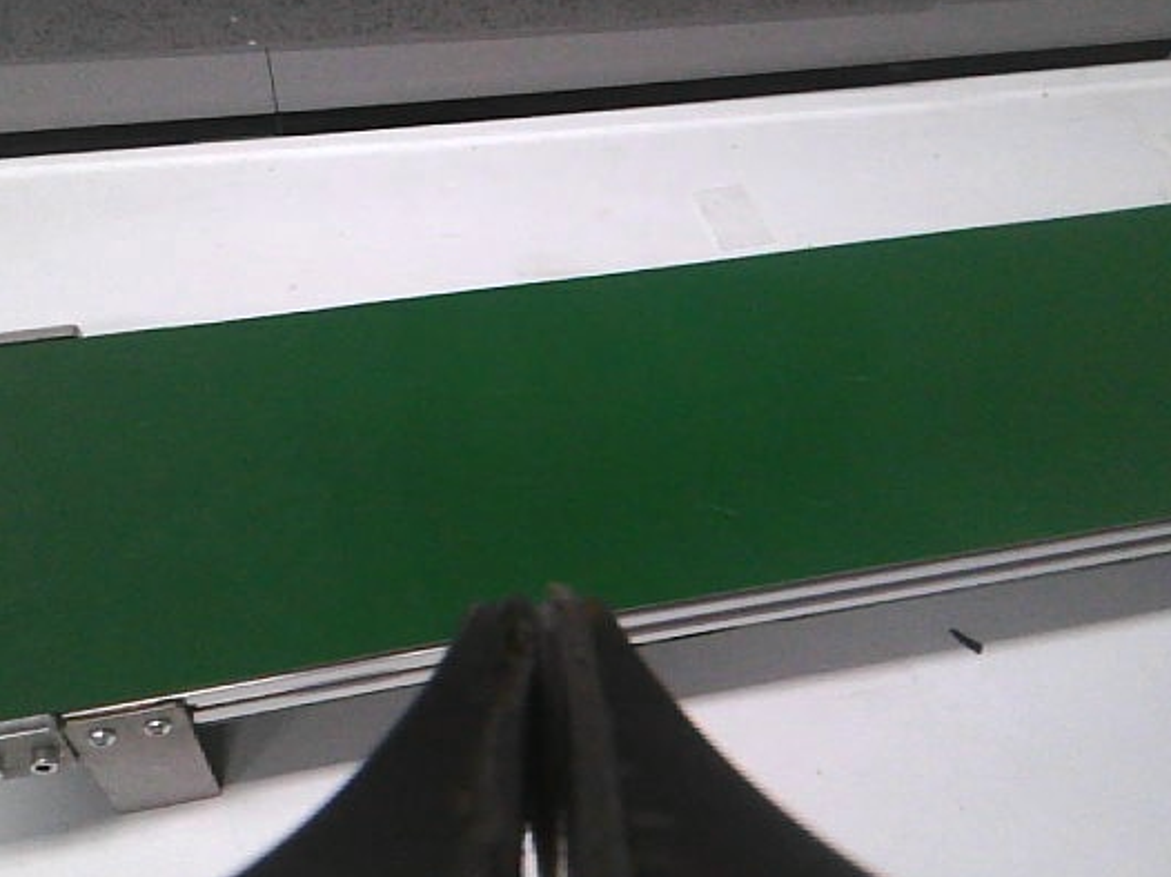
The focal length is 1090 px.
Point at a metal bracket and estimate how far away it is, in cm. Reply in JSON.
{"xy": [143, 755], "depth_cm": 33.3}
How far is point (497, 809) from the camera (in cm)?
7.8
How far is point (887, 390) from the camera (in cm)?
40.2
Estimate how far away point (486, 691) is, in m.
0.095
